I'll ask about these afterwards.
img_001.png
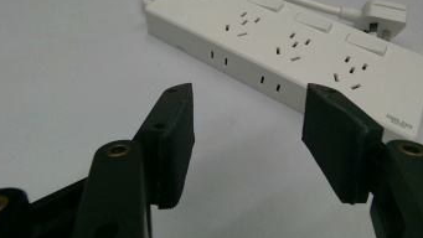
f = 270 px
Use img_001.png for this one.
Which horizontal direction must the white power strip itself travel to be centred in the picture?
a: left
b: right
a: left
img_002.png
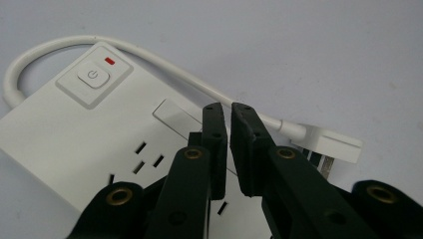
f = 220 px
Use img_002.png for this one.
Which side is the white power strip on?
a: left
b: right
a: left
